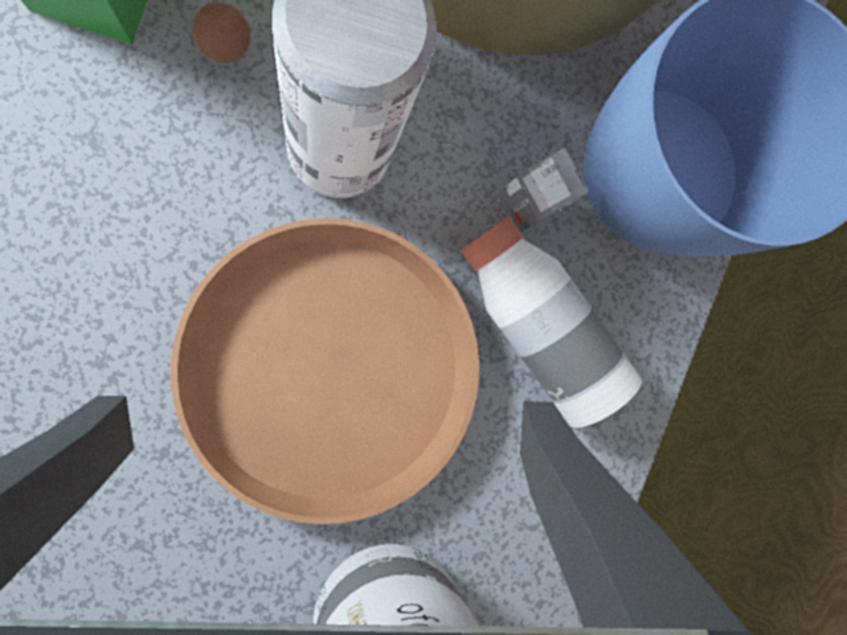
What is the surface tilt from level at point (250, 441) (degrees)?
0
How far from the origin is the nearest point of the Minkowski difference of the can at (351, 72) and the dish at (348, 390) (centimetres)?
1.5
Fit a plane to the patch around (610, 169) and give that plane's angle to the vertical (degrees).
6
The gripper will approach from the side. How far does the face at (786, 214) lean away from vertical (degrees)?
6
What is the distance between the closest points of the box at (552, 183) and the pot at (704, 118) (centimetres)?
1.7
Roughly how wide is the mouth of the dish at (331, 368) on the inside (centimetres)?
14.1
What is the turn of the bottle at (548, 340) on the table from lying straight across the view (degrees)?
53
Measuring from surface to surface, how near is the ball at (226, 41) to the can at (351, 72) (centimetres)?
3.7
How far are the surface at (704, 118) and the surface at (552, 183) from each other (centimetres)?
13.6
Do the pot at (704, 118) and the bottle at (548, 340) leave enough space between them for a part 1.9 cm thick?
Yes.
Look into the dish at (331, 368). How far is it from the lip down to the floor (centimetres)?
2.0
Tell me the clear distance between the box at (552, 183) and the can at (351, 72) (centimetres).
6.1
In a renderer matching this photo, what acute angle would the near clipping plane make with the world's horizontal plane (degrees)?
10
